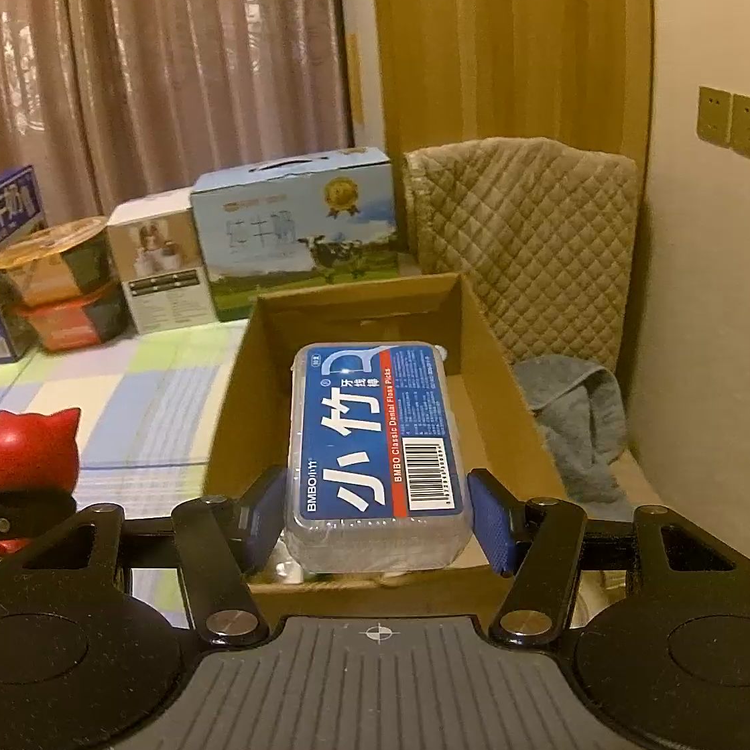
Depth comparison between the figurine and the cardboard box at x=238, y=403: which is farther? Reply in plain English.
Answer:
The cardboard box is further.
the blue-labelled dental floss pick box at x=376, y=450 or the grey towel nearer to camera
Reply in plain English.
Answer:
Closer: the blue-labelled dental floss pick box
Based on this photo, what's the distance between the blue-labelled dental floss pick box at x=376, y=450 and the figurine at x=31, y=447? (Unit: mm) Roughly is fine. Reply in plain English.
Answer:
Roughly 130 mm in a straight line.
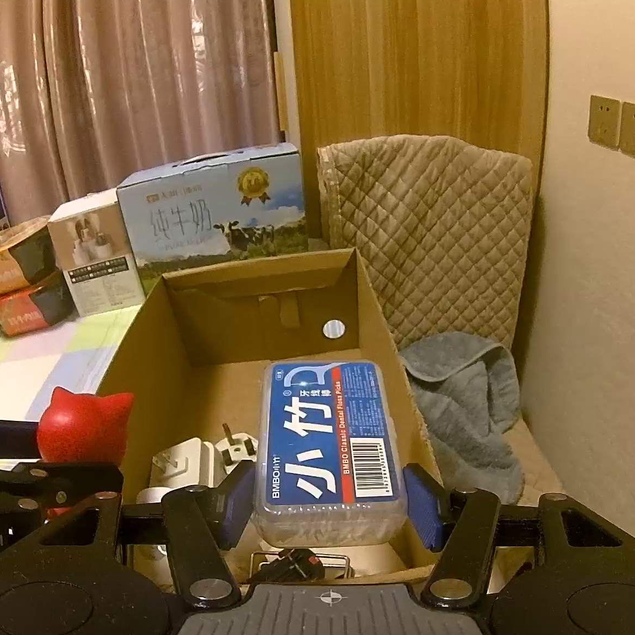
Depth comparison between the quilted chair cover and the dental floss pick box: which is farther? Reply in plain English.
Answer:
The quilted chair cover is further.
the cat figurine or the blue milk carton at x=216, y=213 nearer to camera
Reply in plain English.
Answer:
Closer: the cat figurine
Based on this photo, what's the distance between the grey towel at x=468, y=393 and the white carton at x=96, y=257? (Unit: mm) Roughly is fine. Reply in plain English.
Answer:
Roughly 674 mm in a straight line.
